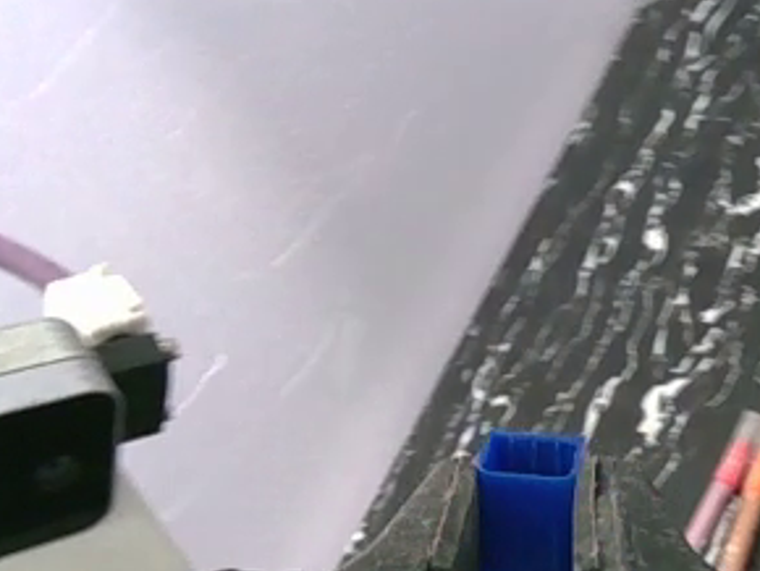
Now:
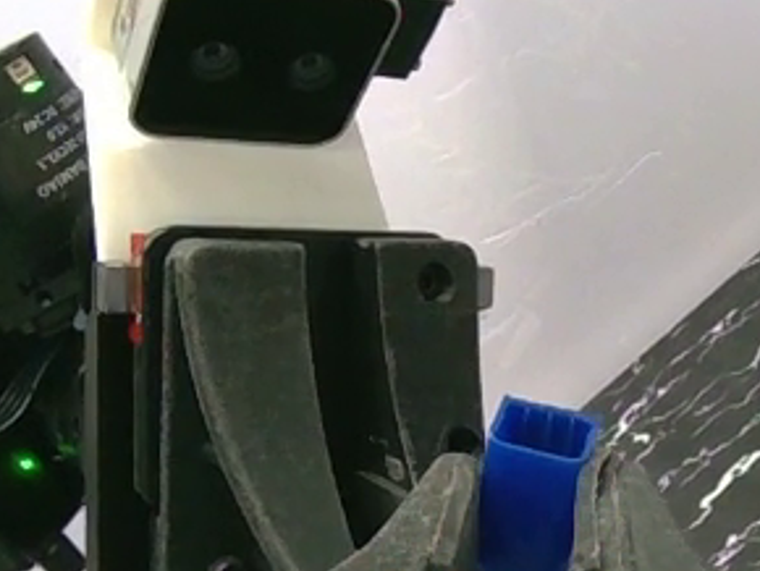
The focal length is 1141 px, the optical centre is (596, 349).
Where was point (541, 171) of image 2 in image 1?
[305, 172]
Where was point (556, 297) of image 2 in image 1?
[369, 290]
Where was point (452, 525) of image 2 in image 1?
on the gripper
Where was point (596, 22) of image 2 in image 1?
[303, 2]
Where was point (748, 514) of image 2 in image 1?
[622, 446]
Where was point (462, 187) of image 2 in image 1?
[229, 218]
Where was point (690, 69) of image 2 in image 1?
[417, 16]
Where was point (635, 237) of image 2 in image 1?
[425, 202]
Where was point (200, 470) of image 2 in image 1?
moved
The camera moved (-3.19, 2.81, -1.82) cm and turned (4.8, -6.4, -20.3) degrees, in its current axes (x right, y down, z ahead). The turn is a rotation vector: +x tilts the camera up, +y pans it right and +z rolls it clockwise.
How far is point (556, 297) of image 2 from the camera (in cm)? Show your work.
In image 1: (369, 290)
Lens distortion: small
Corrected for the turn = (369, 290) rotated by (-4.8, 6.4, 20.3) degrees = (514, 332)
Parallax in x = 514 − 556 = -42 px
Pixels from centre = 514 − 596 = -82 px
Depth = (focal length × move right − pixels from centre × move ahead) / parallax = (1141 × (-3.19) − (-82) × (-1.82)) / (-42) = (-3639.79 − 149.24) / (-42) = -3789.03 / (-42) = 90.2 cm
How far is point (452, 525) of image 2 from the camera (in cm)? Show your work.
In image 1: it moves with the camera, so can't triangulate
Estimated depth ≈ 11.4 cm
